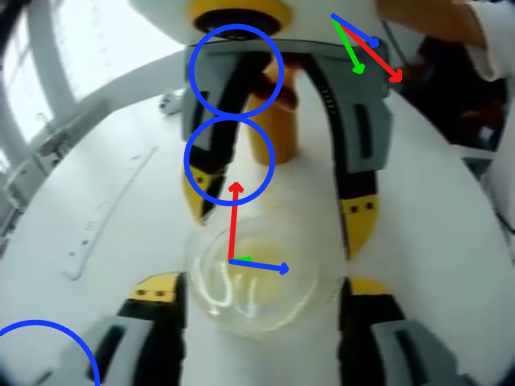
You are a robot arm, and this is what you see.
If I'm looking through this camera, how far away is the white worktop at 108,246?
21.4 centimetres
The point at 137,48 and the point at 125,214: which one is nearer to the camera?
The point at 125,214
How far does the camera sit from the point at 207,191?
13.6 centimetres
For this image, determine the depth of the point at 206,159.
12.1 centimetres
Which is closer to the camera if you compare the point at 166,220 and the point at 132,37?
The point at 166,220
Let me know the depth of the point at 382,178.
22.4 centimetres
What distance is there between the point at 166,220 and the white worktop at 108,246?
10.1 centimetres
